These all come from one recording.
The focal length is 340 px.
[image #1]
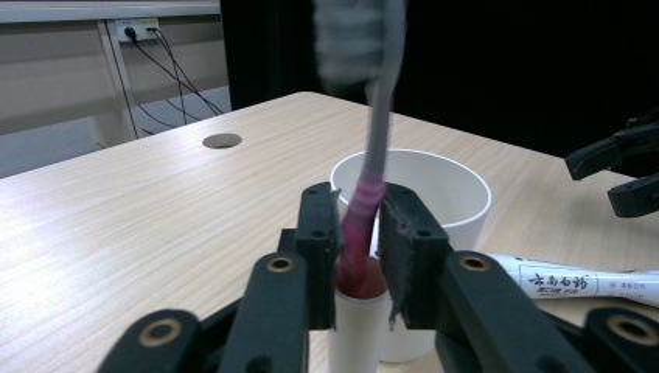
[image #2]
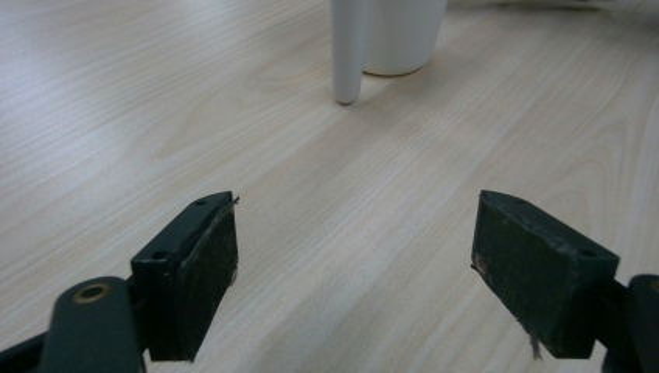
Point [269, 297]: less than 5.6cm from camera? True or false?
False
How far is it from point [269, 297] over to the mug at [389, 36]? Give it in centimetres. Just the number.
16.8
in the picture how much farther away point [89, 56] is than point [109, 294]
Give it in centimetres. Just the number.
18.9
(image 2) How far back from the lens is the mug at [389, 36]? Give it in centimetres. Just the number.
21.0
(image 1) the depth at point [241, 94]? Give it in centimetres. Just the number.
137.1
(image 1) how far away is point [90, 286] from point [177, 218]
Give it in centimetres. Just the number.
8.3
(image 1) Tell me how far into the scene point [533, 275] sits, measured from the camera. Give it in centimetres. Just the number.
20.8
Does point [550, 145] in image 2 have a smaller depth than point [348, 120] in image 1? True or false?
True
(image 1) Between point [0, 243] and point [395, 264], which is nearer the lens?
point [395, 264]
